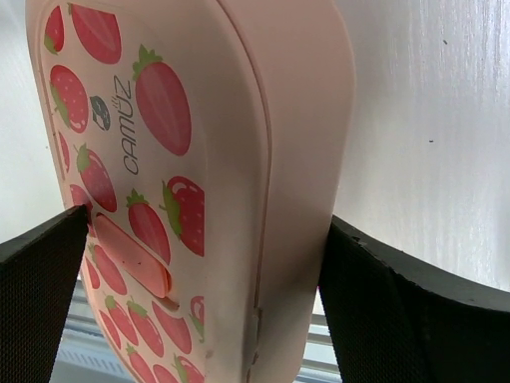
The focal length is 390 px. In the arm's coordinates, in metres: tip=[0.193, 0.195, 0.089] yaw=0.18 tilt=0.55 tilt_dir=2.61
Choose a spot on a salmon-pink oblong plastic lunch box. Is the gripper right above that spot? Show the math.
Salmon-pink oblong plastic lunch box: pixel (190, 51)
Spot straight below the gripper: (194, 210)
Gap right in the image ~ 0.015 m
Gap up in the image ~ 0.069 m
Image right, in the arm's axes = (cos(yaw), sin(yaw)) = (cos(0.18), sin(0.18)) = (0.984, 0.179)
Image up, in the arm's axes = (-sin(yaw), cos(yaw)) = (-0.179, 0.984)
Move = gap right * image right + gap up * image up = 0.015 * (0.984, 0.179) + 0.069 * (-0.179, 0.984) = (0.002, 0.071) m
Goal = tip + move = (0.193, 0.195) + (0.002, 0.071) = (0.195, 0.266) m
Distance to move = sqrt(0.002**2 + 0.071**2) = 0.071 m
Lined up (within 0.02 m)? 0.071 >= 0.02, so no
